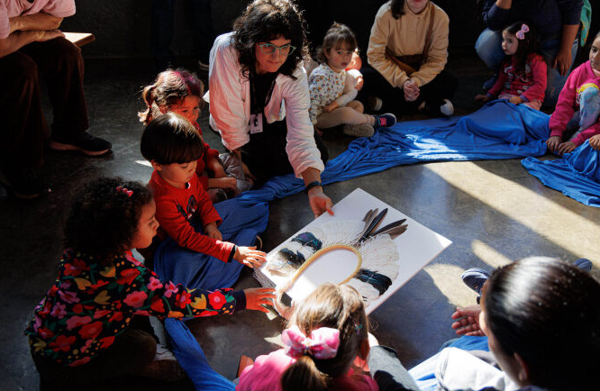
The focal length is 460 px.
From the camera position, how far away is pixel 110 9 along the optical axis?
12.1ft

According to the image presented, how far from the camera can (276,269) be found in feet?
5.76

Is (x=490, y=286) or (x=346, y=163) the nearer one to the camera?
(x=490, y=286)

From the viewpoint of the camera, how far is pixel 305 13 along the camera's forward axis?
366cm

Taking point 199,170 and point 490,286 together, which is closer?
point 490,286

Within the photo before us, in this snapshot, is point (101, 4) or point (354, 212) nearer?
point (354, 212)

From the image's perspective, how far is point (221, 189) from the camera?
2359 millimetres

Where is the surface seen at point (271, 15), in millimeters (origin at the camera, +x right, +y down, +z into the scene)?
(-121, -766, 1969)

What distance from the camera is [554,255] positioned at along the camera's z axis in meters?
2.23

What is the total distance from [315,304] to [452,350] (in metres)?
0.53

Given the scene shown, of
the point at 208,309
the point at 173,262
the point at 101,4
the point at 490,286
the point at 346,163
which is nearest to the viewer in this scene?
the point at 490,286

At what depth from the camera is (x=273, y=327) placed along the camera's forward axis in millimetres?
1843

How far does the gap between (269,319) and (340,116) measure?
1.65 meters

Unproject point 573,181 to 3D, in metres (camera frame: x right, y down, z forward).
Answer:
(1.61, -0.08, 2.72)

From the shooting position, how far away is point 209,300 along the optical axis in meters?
1.53

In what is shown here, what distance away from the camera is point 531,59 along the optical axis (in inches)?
130

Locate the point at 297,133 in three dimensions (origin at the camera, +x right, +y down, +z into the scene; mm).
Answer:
(-11, -312, 2336)

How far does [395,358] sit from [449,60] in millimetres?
3431

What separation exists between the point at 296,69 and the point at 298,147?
40 centimetres

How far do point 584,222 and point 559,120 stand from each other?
85 cm

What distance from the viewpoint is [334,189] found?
8.69 feet

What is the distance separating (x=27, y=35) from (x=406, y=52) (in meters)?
2.42

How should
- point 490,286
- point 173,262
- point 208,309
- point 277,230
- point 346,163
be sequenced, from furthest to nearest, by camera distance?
1. point 346,163
2. point 277,230
3. point 173,262
4. point 208,309
5. point 490,286
